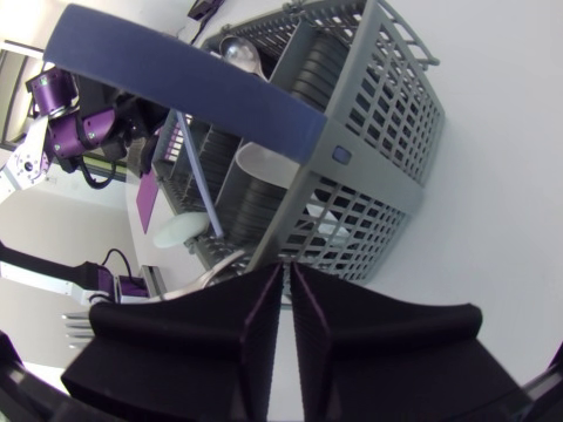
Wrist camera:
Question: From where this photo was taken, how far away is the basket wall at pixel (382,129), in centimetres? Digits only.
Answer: 11.4

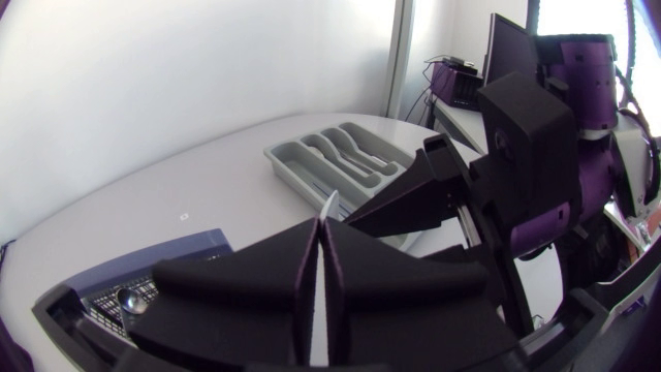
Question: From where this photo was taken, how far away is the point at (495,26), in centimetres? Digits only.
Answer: 65.6

